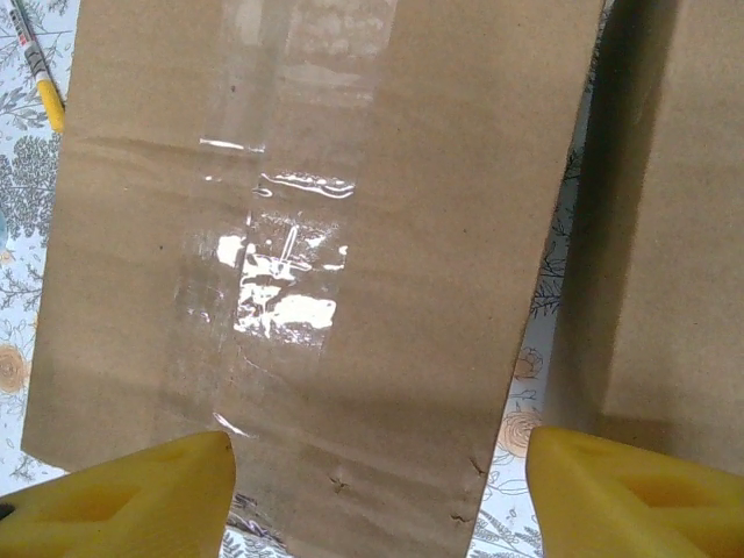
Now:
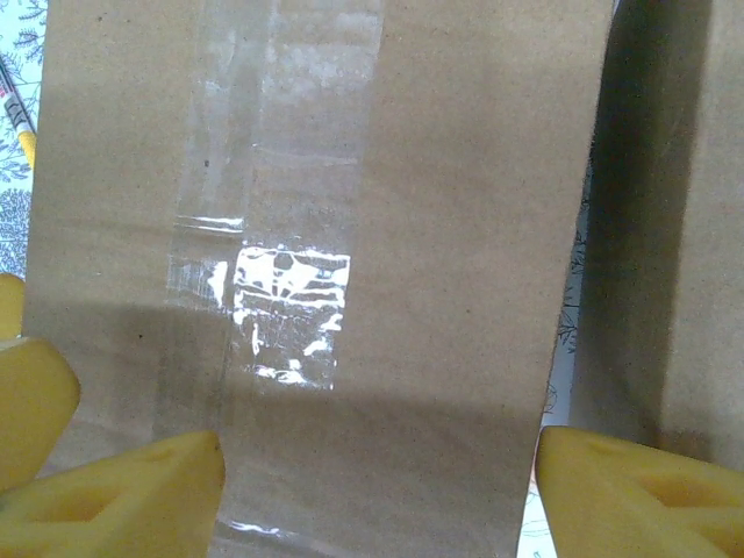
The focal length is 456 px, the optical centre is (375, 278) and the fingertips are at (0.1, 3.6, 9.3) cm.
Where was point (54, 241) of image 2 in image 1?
[83, 158]
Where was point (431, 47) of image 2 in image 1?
out of view
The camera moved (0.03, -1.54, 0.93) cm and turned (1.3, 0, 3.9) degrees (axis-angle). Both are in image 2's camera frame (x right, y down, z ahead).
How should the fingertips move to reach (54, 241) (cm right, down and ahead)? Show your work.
Same point in image 1: (83, 158)
Lens distortion: small
With the camera's turn undone = (83, 158) rotated by (-1.3, 0, -3.9) degrees = (77, 189)
Disparity in y = 189 - 241 = -52 px
Pixels from centre = 189 - 278 = -89 px
Depth = (focal length × move down - pixels from centre × move ahead) / disparity = (456 × (-1.54) - (-89) × 0.93) / (-52) = (-702.24 - (-82.77)) / (-52) = -619.47 / (-52) = 11.9 cm
Right of the camera = (x - centre x) × depth / focal length = (54 - 375) × 11.9 / 456 = -8.4 cm
Down from the camera = (y - centre y) × depth / focal length = (241 - 278) × 11.9 / 456 = -1.0 cm
From the fingertips = (right, down, depth) - fingertips = (-8.4, -1.0, 11.9) - (0.1, 3.6, 9.3) = (-8.5, -4.6, 2.6) cm
Would the fingertips close on that exact spot? no
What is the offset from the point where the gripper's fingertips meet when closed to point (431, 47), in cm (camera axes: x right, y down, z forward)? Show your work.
Same point in image 1: out of view, so can't triangulate
Depth ≈ 8.8 cm
Right of the camera = (x - centre x) × depth / focal length = (431 - 375) × 8.8 / 456 = 1.1 cm
Down from the camera = (y - centre y) × depth / focal length = (47 - 278) × 8.8 / 456 = -4.5 cm
From the fingertips = (right, down, depth) - fingertips = (1.1, -4.5, 8.8) - (0.1, 3.6, 9.3) = (1.0, -8.1, -0.5) cm
Would the fingertips close on that exact spot? no
